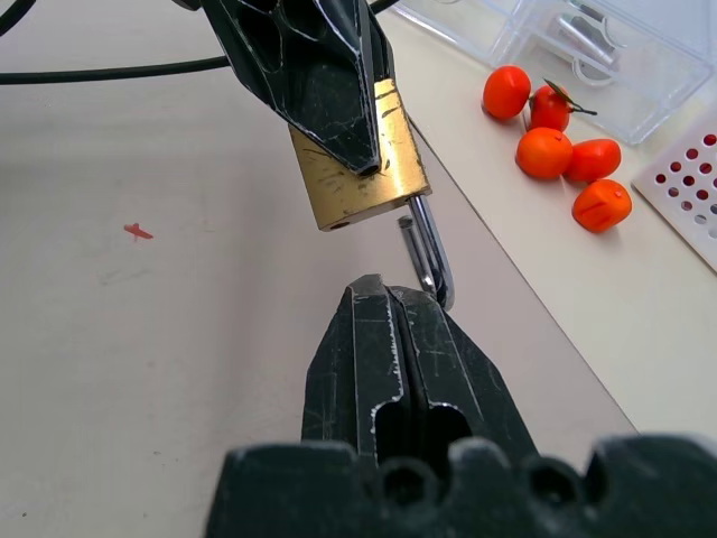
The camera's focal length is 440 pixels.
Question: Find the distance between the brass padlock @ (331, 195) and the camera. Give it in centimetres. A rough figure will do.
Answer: Roughly 10 cm

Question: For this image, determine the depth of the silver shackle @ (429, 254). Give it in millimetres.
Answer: Roughly 93 mm

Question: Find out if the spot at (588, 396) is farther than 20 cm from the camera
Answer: Yes

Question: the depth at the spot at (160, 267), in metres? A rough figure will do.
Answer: Roughly 0.23 m

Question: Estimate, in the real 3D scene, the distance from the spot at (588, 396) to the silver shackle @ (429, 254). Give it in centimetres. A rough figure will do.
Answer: Roughly 23 cm

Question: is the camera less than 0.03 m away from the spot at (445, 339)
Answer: No

